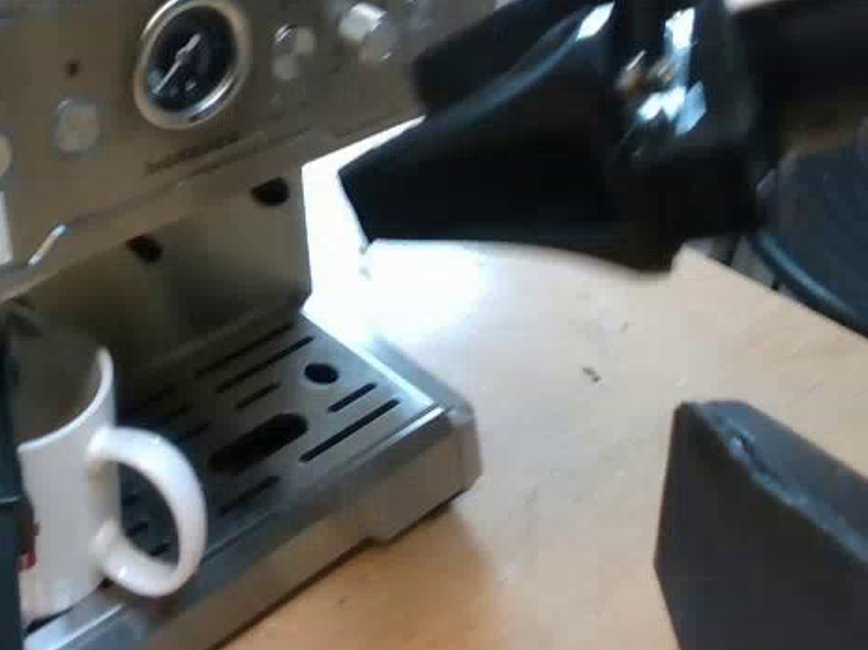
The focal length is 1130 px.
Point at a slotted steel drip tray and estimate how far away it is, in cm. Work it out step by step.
Location: (325, 446)
Edge pixels: (154, 385), (284, 595)
Apparent size = √((284 - 154)² + (595 - 385)²) = 247 px
True size ≈ 11.9 cm
Depth = focal length × true size / apparent size = 1130 × 11.9 / 247 = 54.4 cm
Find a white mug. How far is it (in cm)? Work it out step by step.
Location: (74, 450)
Edge pixels: (103, 349), (113, 579)
Apparent size = √((113 - 103)² + (579 - 349)²) = 230 px
True size ≈ 9.0 cm
Depth = focal length × true size / apparent size = 1130 × 9.0 / 230 = 44.2 cm
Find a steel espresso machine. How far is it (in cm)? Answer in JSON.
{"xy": [40, 66], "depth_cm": 31.3}
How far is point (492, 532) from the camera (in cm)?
56.0
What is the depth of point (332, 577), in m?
0.533
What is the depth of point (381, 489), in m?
0.520
